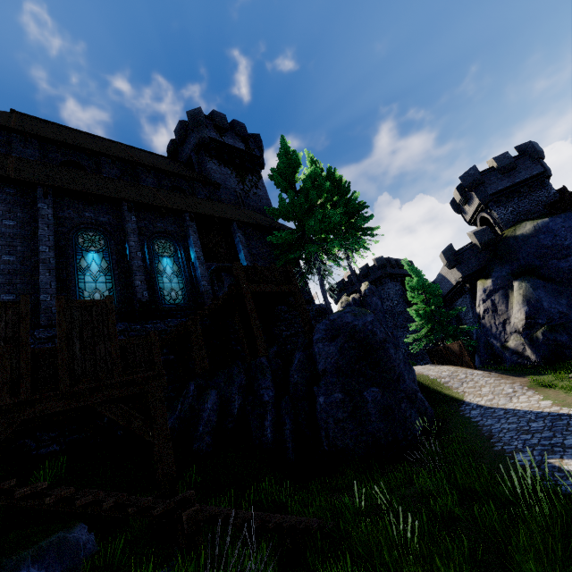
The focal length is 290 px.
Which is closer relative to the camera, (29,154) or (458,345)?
(29,154)

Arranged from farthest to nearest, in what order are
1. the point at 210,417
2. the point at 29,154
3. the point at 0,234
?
1. the point at 29,154
2. the point at 0,234
3. the point at 210,417

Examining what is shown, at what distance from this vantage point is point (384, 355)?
12.6m

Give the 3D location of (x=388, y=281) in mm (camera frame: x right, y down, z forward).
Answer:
(15375, -604, 42969)

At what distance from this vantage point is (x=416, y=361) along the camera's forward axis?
38.7 meters

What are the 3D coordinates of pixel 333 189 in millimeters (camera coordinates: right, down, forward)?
(3584, -7269, 21438)

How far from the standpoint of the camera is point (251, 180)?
26.7 meters

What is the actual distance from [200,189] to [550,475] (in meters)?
22.8

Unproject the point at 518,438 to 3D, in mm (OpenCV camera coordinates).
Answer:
(7568, 4953, 9297)

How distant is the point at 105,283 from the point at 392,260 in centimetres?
4122

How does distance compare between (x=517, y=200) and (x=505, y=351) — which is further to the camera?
(x=517, y=200)

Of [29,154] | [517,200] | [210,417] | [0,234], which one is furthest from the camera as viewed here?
[517,200]

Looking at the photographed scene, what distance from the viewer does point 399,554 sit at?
194 inches

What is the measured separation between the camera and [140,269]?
12328 millimetres

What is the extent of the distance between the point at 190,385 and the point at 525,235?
27.6 m

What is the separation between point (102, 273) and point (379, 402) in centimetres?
1249

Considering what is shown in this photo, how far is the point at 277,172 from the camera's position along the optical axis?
17844mm

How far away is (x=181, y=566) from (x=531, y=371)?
66.4ft

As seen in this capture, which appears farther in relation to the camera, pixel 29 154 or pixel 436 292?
pixel 436 292

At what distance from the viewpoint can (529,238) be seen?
2308 cm

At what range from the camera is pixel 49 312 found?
9641 mm

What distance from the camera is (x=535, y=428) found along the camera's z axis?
9602 millimetres

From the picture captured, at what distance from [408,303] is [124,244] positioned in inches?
1550
